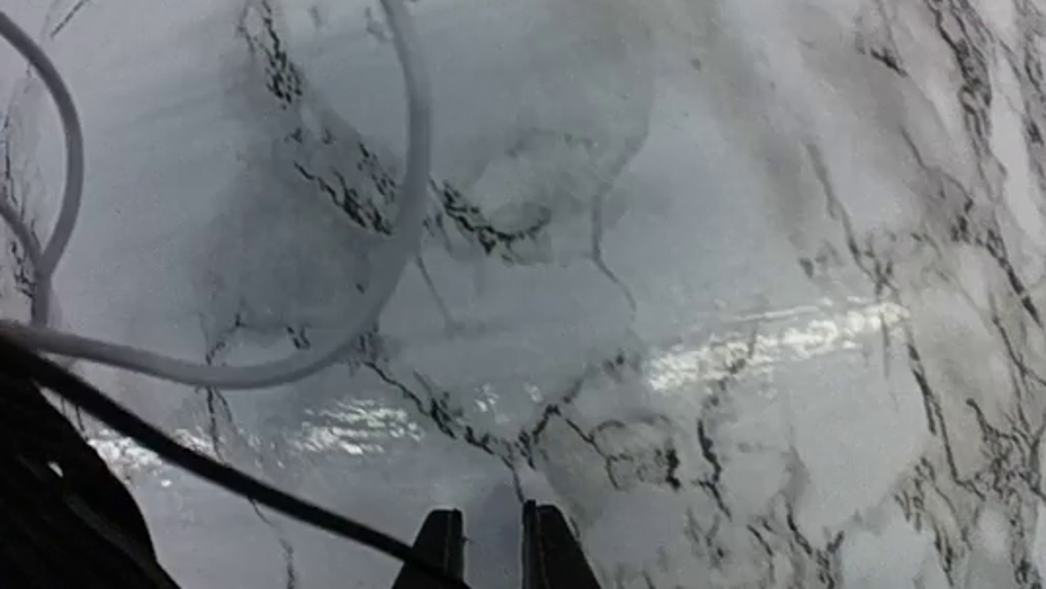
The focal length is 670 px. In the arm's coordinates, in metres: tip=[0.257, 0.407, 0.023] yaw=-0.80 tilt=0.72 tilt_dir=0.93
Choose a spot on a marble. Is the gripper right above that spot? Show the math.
Marble: pixel (762, 295)
Spot straight below the gripper: (504, 522)
Gap right in the image ≈ 0.045 m
Gap up in the image ≈ 0.036 m
Image right, in the arm's axes = (cos(yaw), sin(yaw)) = (cos(-0.80), sin(-0.80)) = (0.697, -0.717)
Image up, in the arm's axes = (-sin(yaw), cos(yaw)) = (0.717, 0.697)
Move = gap right · image right + gap up · image up = 0.045 · (0.697, -0.717) + 0.036 · (0.717, 0.697) = (0.057, -0.007) m
New position = tip + move = (0.257, 0.407) + (0.057, -0.007) = (0.314, 0.400) m
Length of the move = √(0.057² + (-0.007)²) = 0.057 m
Lined up (within 0.02 m)? 0.057 ≥ 0.02, so no
